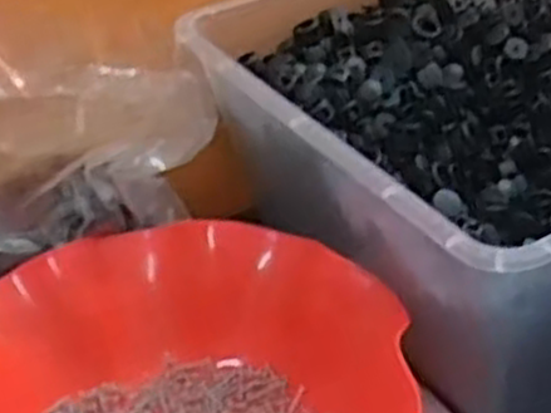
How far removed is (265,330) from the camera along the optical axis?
19.41 inches

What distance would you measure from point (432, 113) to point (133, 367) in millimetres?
209

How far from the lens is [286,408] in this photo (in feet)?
1.542

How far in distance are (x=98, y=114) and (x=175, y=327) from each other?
13.6 cm

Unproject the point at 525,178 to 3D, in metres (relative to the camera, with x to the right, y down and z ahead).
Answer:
(0.134, -0.015, 0.500)

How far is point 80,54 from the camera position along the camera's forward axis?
55.9cm

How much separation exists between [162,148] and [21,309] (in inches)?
4.16

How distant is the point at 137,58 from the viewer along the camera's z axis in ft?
1.891

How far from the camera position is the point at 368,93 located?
1.700ft

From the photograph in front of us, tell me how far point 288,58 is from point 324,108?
8.9 cm

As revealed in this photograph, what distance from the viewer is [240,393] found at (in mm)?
486

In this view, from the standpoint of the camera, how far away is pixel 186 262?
0.506m

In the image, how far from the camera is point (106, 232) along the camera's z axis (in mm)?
511

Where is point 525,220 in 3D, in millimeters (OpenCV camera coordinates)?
(127, 7, 475)

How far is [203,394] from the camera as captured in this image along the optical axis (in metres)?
0.489

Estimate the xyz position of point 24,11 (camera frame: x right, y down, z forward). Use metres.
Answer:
(-0.130, -0.100, 0.541)
